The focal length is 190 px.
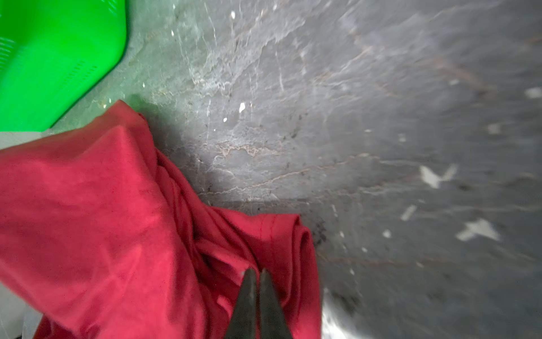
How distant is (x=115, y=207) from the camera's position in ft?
0.40

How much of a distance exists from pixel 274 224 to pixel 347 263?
0.04 meters

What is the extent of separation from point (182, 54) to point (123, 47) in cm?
10.3

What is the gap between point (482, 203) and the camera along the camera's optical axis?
0.247 ft

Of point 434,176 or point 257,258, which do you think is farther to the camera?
point 257,258

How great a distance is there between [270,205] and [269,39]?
0.10 meters

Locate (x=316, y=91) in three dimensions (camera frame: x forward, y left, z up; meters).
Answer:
(0.110, -0.033, 0.042)

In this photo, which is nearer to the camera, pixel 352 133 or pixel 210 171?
pixel 352 133

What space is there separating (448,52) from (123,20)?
287mm

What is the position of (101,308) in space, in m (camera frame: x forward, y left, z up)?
(0.115, 0.095, -0.078)

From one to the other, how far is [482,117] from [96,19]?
29.5 centimetres

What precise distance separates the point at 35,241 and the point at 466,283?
23.3 cm

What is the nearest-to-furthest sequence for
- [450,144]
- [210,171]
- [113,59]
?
[450,144], [210,171], [113,59]

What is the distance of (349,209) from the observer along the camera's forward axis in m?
0.10

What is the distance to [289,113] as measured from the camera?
0.12m

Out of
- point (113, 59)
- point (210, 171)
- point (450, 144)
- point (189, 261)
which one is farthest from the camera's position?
point (113, 59)

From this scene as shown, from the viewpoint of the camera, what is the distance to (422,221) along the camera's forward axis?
8.4cm

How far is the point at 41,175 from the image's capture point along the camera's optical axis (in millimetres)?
128

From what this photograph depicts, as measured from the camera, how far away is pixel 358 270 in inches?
3.74

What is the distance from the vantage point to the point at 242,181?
0.13 meters

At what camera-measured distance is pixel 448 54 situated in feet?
0.27

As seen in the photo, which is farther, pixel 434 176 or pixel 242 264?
pixel 242 264

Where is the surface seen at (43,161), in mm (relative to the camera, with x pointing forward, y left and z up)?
(129, 146, 6)
